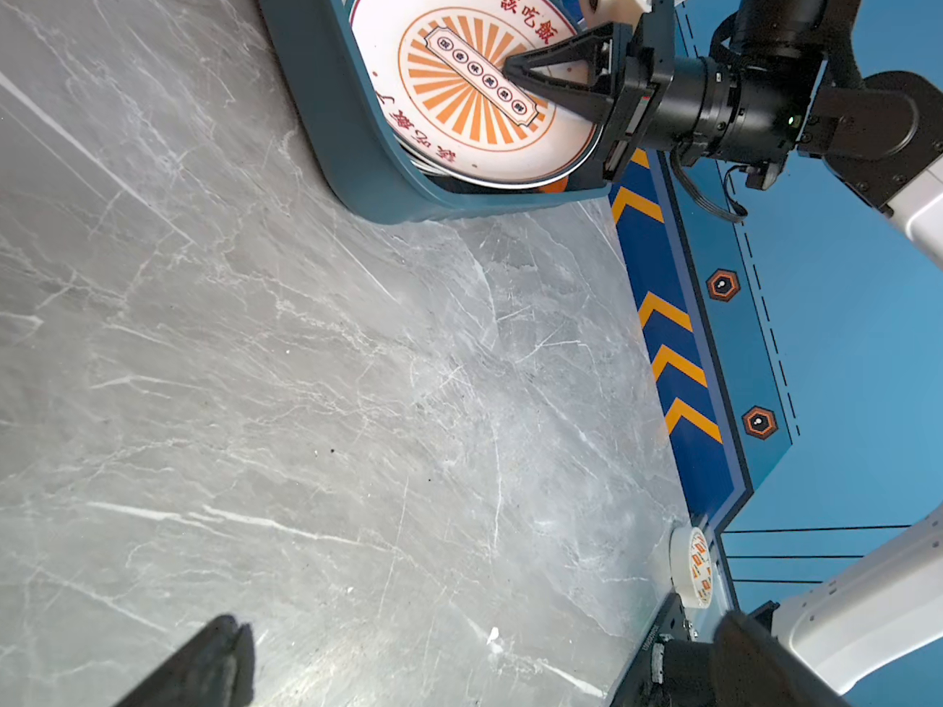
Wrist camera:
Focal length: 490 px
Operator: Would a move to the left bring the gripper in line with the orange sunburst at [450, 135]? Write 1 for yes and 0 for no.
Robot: 1
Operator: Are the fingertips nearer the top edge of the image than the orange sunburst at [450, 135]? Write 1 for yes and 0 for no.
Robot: 0
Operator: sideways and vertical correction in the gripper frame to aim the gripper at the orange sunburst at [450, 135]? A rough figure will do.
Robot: left by 2 cm; up by 7 cm
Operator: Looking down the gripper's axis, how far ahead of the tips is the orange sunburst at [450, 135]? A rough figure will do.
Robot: 28 cm
